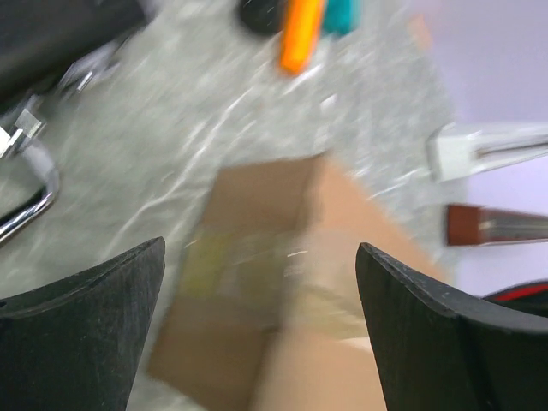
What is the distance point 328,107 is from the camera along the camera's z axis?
1.280 feet

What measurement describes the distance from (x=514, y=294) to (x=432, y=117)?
1.341 feet

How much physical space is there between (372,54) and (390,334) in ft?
1.507

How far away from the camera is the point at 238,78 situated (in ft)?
0.956

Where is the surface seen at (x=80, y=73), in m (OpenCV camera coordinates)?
(-0.092, -0.064, 0.158)

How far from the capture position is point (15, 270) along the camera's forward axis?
0.581 ft

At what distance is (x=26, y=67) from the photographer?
0.133m

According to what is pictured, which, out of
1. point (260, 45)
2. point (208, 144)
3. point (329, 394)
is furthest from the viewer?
point (260, 45)

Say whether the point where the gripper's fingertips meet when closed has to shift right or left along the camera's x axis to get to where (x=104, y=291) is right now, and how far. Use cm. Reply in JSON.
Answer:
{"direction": "left", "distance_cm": 4.3}

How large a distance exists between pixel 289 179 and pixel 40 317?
15.8 centimetres

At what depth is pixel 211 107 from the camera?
0.271m

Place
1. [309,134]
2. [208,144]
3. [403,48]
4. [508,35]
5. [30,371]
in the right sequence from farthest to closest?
[508,35] > [403,48] > [309,134] > [208,144] > [30,371]

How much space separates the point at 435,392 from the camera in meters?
0.076

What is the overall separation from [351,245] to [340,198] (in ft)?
0.108

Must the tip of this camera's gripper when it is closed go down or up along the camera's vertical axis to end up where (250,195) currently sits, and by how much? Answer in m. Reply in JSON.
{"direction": "up", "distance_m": 0.026}

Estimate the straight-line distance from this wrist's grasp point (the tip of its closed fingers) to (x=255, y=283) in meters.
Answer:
0.050

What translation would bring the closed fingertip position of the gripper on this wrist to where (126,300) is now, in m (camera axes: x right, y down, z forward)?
(-0.042, 0.013, -0.039)

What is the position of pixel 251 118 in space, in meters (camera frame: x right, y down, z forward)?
(-0.019, -0.080, 0.302)

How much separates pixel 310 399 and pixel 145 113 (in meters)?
0.210

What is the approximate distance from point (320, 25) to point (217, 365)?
0.361 meters

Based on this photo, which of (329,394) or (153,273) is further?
(329,394)

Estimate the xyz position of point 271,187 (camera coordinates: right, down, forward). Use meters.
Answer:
(-0.001, -0.013, 0.217)

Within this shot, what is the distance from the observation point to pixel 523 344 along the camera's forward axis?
4.9 centimetres

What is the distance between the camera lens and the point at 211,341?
195mm

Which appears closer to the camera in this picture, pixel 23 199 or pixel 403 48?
pixel 23 199

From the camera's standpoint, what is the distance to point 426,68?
2.069 ft

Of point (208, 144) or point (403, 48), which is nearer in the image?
point (208, 144)
